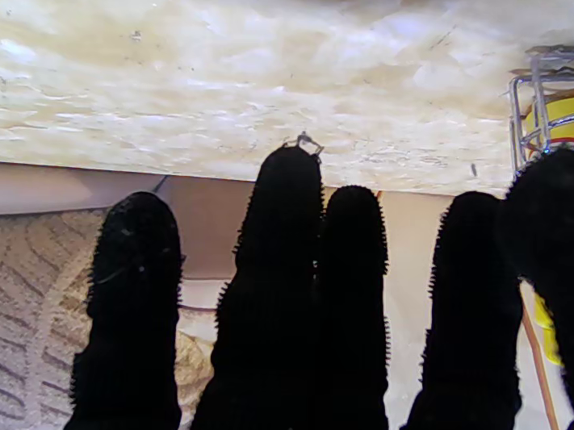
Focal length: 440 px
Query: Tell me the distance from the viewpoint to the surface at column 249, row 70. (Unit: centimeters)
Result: Roughly 21 cm from the viewpoint.
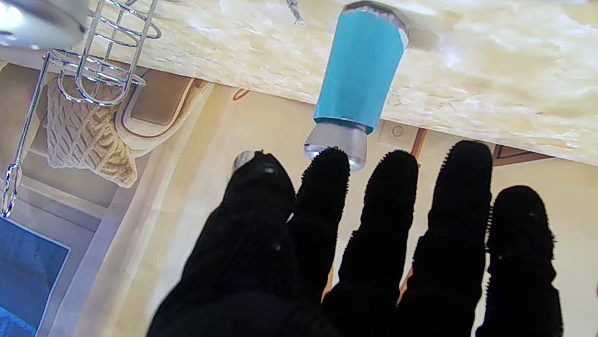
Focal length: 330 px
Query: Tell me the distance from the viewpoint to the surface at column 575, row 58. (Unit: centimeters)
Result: Roughly 16 cm from the viewpoint.
